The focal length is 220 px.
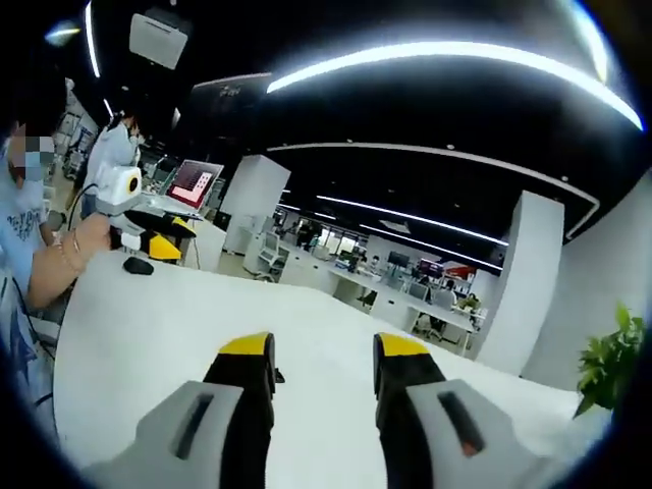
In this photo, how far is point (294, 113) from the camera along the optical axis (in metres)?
2.661

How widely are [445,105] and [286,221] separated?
4.029 meters

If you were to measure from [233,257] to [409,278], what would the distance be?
3502 mm

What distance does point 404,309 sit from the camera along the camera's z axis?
212.9 cm

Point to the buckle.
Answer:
[277, 377]

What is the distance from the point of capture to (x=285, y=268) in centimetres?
299.0

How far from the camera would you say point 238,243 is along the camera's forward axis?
13.818 ft

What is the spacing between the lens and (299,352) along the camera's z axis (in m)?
0.440

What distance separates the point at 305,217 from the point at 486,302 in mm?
4328

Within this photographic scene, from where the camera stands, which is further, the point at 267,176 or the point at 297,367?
the point at 267,176

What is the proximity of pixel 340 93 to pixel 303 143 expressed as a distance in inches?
62.50

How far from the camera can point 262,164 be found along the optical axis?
14.356 ft

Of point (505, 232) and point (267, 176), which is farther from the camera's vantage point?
point (267, 176)

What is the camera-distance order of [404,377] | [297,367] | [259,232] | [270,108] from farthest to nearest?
1. [259,232]
2. [270,108]
3. [297,367]
4. [404,377]

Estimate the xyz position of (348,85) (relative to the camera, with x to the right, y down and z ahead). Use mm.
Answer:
(241, -1655, 1784)

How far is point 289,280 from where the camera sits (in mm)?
2962

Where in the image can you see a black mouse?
(138, 267)

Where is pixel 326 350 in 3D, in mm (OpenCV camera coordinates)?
(2, 273, 499)

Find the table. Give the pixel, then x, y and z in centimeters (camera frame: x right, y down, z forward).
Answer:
(153, 326), at (-31.3, 15.0, 27.3)

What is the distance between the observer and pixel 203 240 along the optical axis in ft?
6.509
